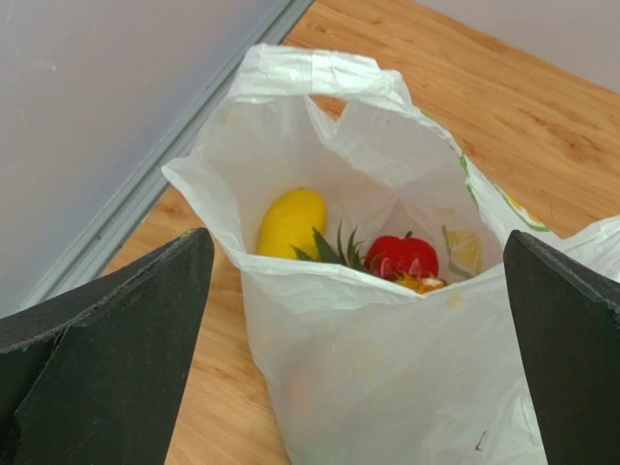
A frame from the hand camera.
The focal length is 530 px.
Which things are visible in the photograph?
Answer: A white plastic bag, a yellow fruit-like item, a red fruit-like item, spiky green leaves, a wooden surface and two dark gripper fingers are visible.
Should the end effector go left or right so it's aligned with the green pineapple crown seen at (334, 247)?
Answer: Relative to the end effector, the green pineapple crown seen at (334, 247) falls on the left.
Do you know how far the fingertips are from the yellow mango seen at (292, 223)?
Answer: The separation between the fingertips and the yellow mango seen at (292, 223) measures 0.330 m.
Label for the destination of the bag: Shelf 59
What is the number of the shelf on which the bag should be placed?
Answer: The bag should be placed on shelf 59.
How far in front of the end effector tip, along its axis, is the red fruit seen at (404, 255)?
Answer: In the pointing direction, the distance still to close between the jaws and the red fruit seen at (404, 255) is 0.176 m.
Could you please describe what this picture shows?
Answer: A pair of dark gripper fingers is positioned around an open white plastic bag that holds several colourful fruit-like items and stands on a wooden surface.
Give the along-axis distance from the fingertip plane to the green pineapple crown seen at (334, 247).
Answer: The approach depth from the fingertips to the green pineapple crown seen at (334, 247) is about 0.188 m.
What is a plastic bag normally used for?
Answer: It is normally used for holding and carrying items.
